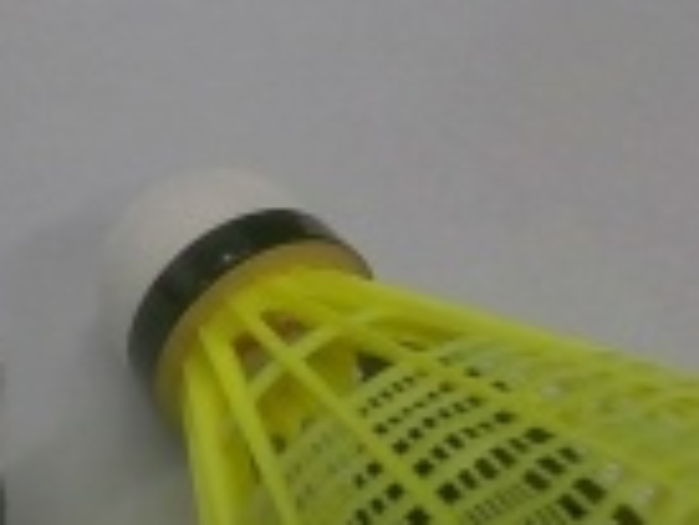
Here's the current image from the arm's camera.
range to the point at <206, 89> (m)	0.167
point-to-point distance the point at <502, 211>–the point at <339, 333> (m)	0.084
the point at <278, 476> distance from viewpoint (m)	0.084
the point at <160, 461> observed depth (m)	0.126
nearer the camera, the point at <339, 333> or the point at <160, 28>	point at <339, 333>
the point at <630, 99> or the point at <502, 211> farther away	point at <630, 99>
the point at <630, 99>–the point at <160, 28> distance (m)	0.079
